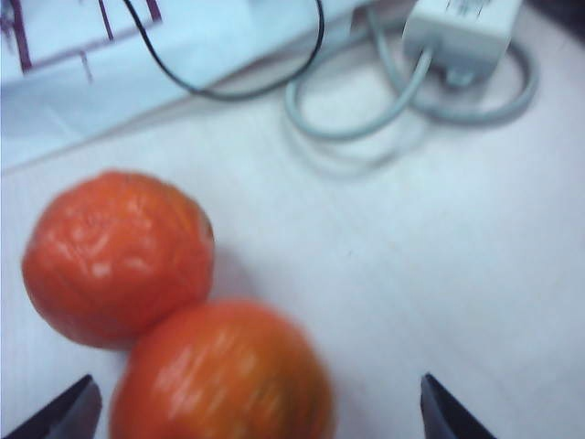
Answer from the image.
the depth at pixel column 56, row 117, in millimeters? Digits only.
264

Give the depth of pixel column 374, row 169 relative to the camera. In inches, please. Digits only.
9.4

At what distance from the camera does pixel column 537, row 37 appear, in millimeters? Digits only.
276

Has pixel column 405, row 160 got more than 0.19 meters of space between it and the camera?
Yes

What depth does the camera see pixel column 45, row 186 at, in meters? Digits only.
0.250

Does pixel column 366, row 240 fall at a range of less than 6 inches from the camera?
No

